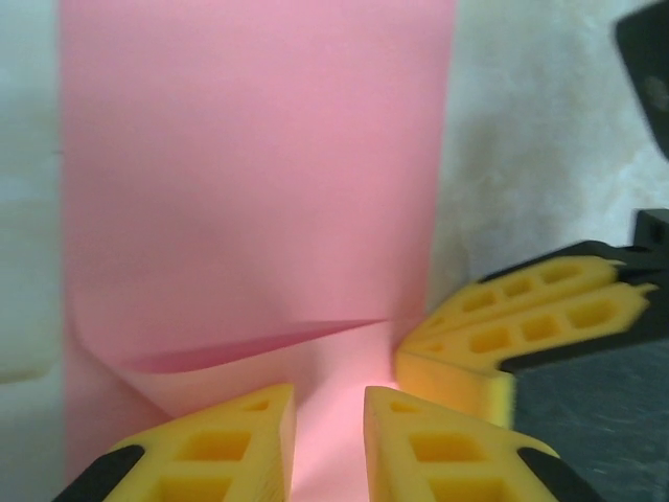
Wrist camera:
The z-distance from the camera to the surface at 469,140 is 13.2 cm.
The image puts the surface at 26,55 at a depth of 6.1 cm.
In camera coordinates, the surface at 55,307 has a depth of 6.8 cm.
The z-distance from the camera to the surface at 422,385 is 10.8 cm.
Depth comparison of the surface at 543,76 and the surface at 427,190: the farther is the surface at 543,76.
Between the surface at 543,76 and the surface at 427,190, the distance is 7.9 cm.
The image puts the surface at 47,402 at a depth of 6.9 cm.
